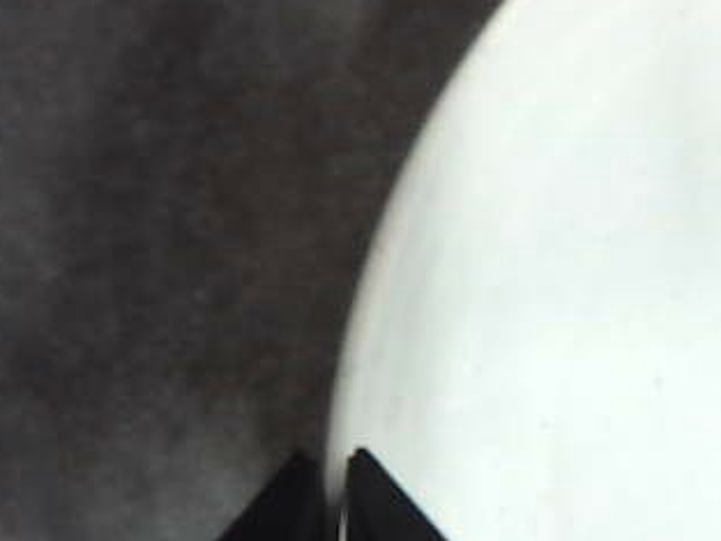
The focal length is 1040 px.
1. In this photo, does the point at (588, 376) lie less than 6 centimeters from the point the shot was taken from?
no
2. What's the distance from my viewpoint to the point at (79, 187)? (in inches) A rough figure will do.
roughly 5 inches
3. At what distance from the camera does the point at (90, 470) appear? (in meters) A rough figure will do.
roughly 0.14 meters
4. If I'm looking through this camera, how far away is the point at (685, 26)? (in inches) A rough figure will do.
roughly 6 inches
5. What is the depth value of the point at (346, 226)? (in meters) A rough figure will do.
roughly 0.14 meters
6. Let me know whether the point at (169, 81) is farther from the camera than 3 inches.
yes
